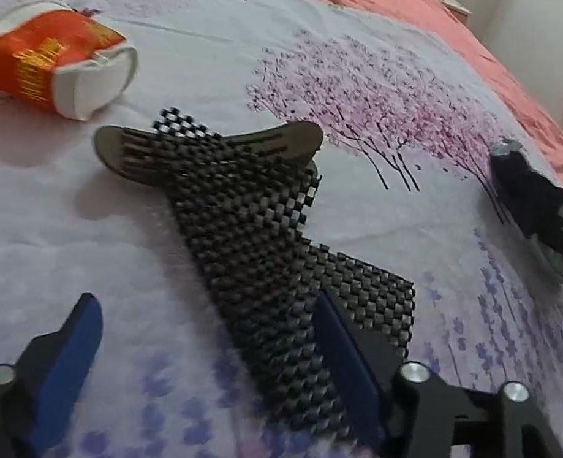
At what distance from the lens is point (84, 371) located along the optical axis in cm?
8.7

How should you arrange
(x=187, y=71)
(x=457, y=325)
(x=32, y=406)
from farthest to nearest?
(x=187, y=71) → (x=457, y=325) → (x=32, y=406)

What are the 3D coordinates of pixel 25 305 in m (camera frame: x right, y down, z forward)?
(-0.091, 0.029, 0.112)

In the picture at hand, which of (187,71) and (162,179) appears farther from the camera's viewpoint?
(187,71)

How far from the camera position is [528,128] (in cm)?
100.0

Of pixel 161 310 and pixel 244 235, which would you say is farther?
pixel 244 235

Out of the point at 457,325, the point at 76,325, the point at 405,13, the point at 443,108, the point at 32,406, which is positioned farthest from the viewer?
the point at 405,13

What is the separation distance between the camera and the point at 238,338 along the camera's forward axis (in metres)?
0.129

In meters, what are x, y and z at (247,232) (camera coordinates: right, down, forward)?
(-0.014, 0.001, 0.150)

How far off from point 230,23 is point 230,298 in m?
0.244

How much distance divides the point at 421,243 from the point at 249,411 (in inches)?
4.66

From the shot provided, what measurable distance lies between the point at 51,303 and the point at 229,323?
0.214 feet

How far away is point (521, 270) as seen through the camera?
19.7 centimetres

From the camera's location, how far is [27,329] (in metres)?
0.107

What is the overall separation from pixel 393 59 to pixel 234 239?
26.7cm

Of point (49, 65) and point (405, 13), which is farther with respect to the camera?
point (405, 13)

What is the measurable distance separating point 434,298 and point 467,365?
0.037 meters

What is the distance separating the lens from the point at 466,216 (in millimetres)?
209

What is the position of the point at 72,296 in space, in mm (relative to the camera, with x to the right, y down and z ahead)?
(-75, 26, 121)

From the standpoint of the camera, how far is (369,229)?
0.180 m

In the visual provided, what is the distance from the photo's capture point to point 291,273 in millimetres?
146

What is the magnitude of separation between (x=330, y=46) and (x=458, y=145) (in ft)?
0.444

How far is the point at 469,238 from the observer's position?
0.651ft
